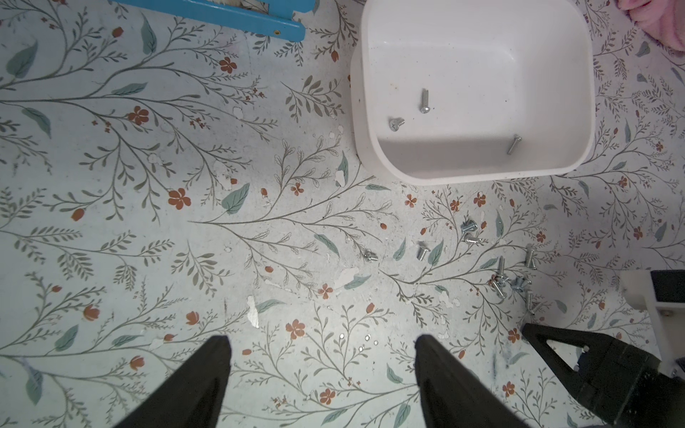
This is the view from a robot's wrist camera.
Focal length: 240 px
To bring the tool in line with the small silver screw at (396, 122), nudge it right.
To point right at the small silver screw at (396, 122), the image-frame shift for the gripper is up.
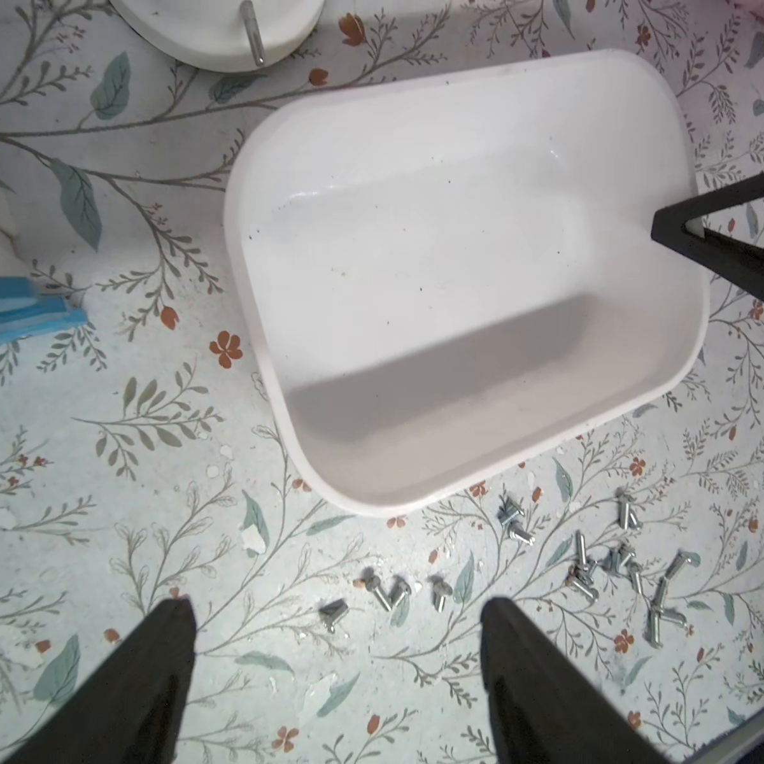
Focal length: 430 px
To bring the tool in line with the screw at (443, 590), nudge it right.
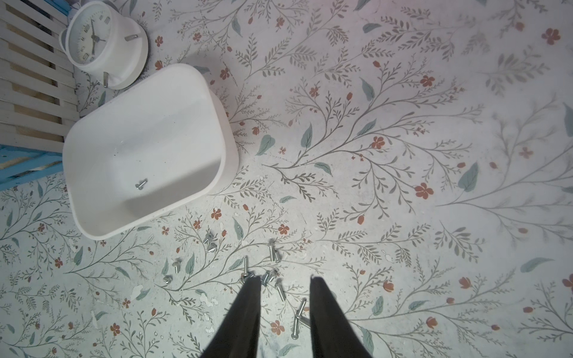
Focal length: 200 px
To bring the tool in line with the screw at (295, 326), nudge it right.
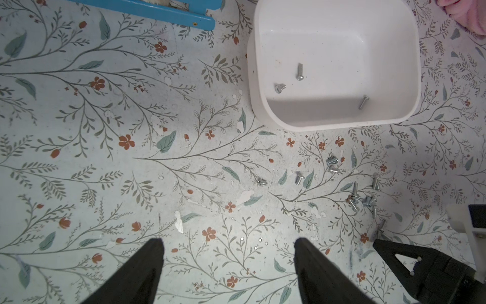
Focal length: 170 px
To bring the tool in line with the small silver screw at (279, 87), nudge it right.
